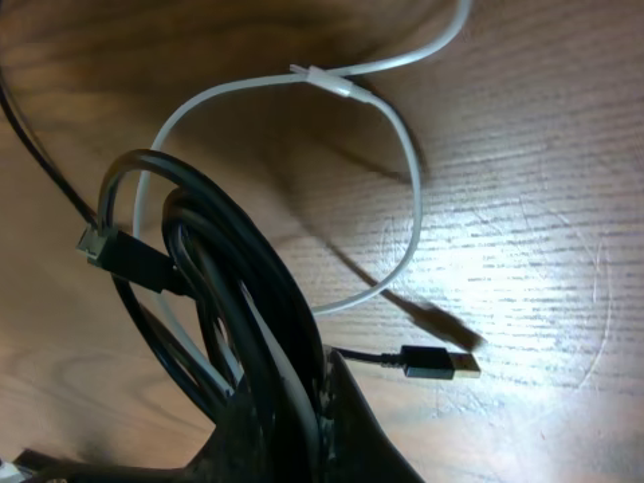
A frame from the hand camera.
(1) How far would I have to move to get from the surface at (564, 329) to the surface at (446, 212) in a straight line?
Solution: Around 6.8 centimeters.
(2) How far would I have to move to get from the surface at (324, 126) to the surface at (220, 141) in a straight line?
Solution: Around 5.2 centimeters.
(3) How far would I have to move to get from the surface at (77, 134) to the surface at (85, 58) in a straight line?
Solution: Around 4.7 centimeters.
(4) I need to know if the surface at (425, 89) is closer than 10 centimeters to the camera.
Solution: nope
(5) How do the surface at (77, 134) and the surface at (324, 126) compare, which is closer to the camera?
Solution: Going with the surface at (324, 126).
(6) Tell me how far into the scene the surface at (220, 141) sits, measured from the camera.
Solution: Somewhere near 19.9 centimeters.
